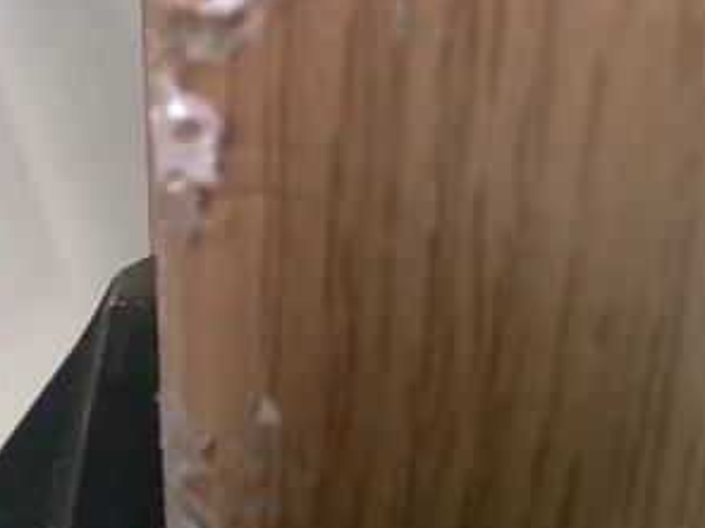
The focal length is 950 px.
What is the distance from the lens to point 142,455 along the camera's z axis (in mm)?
66

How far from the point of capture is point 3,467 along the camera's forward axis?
67mm

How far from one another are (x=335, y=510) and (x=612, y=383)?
18 millimetres

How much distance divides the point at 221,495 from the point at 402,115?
24 millimetres

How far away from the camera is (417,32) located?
1.91 inches

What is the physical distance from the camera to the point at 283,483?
56mm

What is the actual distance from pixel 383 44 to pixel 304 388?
0.065ft

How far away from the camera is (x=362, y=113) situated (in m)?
0.050

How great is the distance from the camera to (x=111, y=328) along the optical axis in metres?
0.076

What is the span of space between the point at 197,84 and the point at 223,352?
1.5 cm

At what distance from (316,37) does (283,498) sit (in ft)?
0.088

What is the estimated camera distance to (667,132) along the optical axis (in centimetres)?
5.2

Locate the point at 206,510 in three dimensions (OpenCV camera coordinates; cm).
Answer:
(-0.9, 1.5, 5.6)

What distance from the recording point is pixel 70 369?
7.6 cm

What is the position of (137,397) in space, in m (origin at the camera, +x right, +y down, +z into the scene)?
(-0.016, 0.010, 0.069)

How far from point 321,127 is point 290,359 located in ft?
0.043

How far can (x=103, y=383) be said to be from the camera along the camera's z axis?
2.77 inches

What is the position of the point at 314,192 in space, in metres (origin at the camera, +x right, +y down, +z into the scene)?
(-0.002, -0.004, 0.052)
